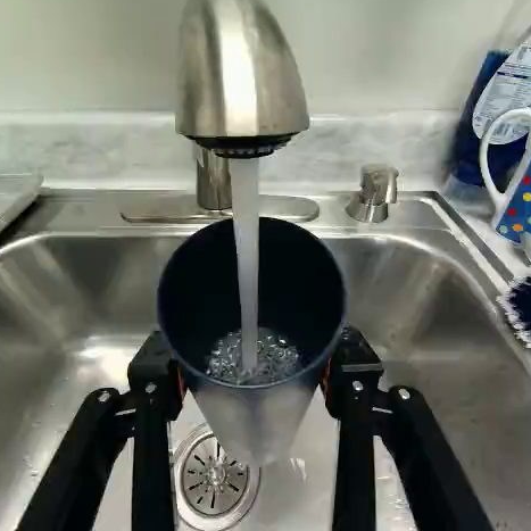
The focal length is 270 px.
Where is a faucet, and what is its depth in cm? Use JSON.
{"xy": [368, 204], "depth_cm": 34.2}
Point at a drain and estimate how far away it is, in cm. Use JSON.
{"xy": [216, 488], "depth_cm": 33.4}
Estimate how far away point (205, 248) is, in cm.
14.1
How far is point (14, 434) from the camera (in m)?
0.327
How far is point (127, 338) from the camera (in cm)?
42.9
